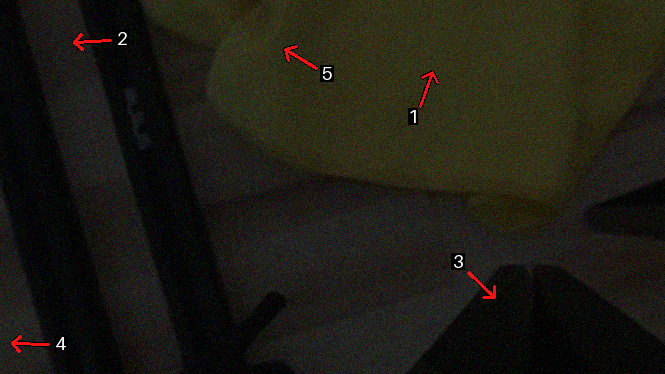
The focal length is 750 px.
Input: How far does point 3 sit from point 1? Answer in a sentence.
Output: They're about 25.3cm apart.
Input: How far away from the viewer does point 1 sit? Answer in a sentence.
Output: Point 1 sits about 33.5cm away.
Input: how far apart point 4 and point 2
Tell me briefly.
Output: About 14.2cm, straight-line.
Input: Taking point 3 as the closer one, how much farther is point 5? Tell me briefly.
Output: By about 22.4cm.
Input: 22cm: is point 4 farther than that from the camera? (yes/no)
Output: Yes
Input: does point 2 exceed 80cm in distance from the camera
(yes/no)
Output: No
